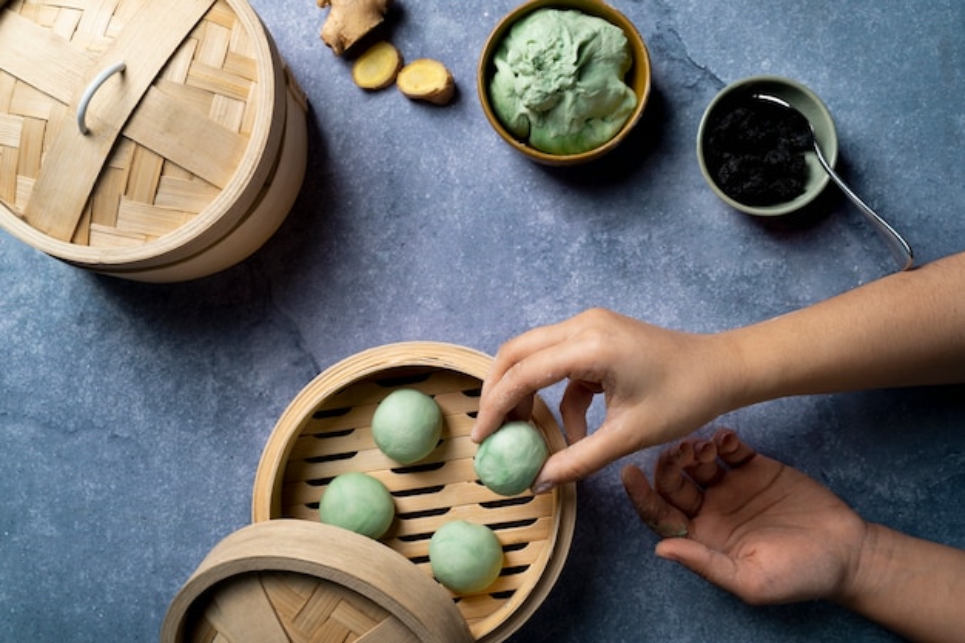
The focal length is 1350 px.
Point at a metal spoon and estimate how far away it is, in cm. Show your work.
Pixel: (865, 210)
Edge pixels: (769, 94), (911, 264)
Apparent span = √((911 - 769)² + (264 - 94)²) = 222 px
Actual span ≈ 13.9 cm
Depth = focal length × actual span / apparent span = 1350 × 13.9 / 222 = 84.5 cm
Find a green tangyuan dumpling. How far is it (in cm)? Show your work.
Pixel: (511, 458)
Edge pixels: (486, 484), (537, 429)
Apparent span = √((537 - 486)² + (484 - 429)²) = 75 px
Actual span ≈ 4.4 cm
Depth = focal length × actual span / apparent span = 1350 × 4.4 / 75 = 79.2 cm
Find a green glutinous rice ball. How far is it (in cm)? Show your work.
Pixel: (407, 426)
Edge pixels: (400, 463), (413, 389)
Apparent span = √((413 - 400)² + (463 - 389)²) = 75 px
Actual span ≈ 4.6 cm
Depth = focal length × actual span / apparent span = 1350 × 4.6 / 75 = 82.8 cm
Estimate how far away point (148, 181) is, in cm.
80.6
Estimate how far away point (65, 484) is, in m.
0.92
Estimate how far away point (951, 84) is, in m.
0.88
